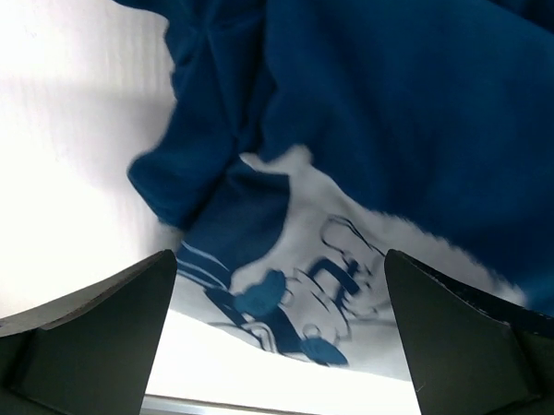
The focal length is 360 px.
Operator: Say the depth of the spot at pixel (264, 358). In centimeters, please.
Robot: about 23.6 cm
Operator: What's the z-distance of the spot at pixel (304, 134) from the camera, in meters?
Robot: about 0.137 m
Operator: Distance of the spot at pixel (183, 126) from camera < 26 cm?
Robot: yes
